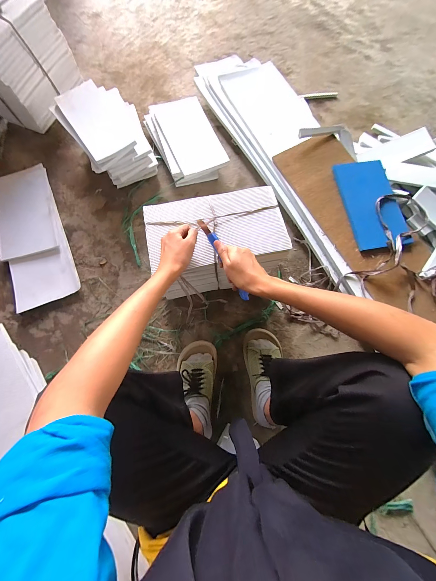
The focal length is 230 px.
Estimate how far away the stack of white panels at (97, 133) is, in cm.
72.4
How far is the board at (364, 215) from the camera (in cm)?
65.3
